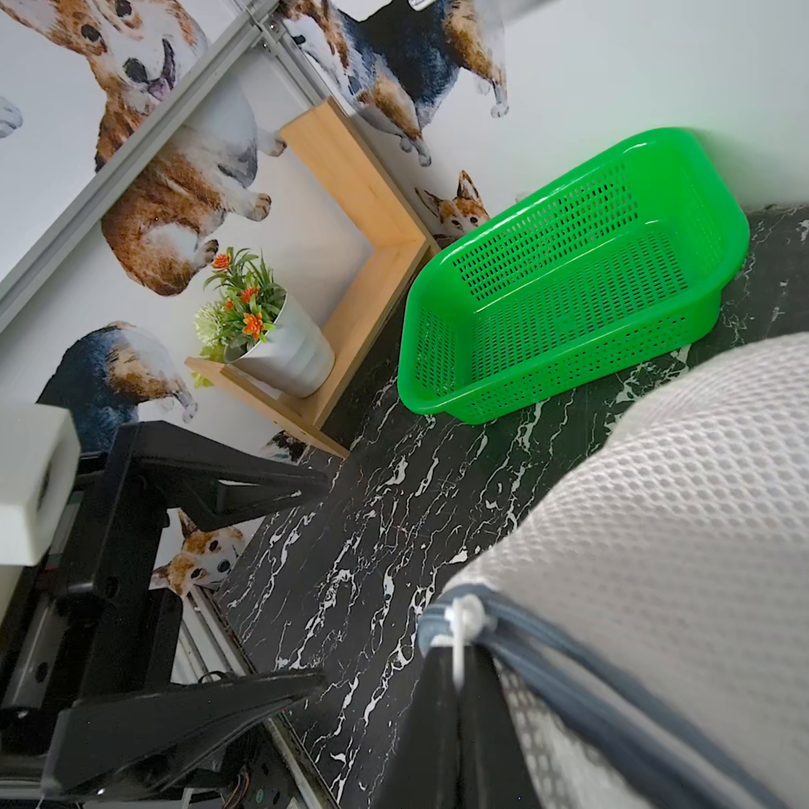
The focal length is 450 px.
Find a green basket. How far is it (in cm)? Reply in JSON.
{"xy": [583, 284], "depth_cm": 59.3}
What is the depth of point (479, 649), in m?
0.084
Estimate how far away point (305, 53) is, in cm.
70.7
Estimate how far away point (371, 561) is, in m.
0.564
